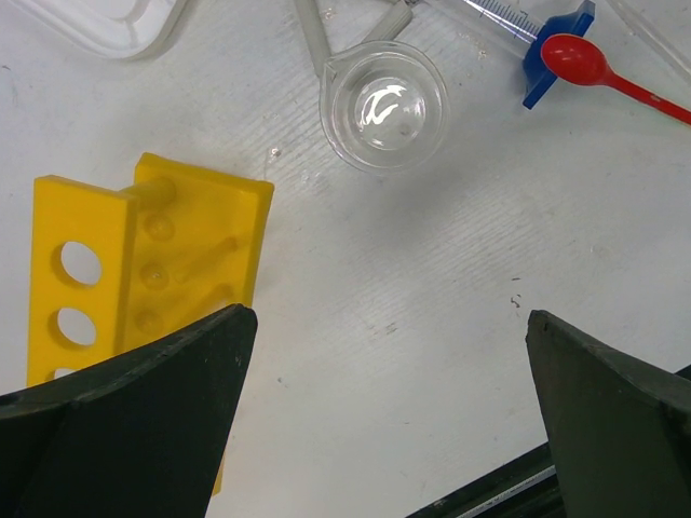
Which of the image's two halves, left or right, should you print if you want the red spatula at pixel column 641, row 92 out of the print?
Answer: Left
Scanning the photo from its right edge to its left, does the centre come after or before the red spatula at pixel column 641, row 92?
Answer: After
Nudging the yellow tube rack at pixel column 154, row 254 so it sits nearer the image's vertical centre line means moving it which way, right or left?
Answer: Right
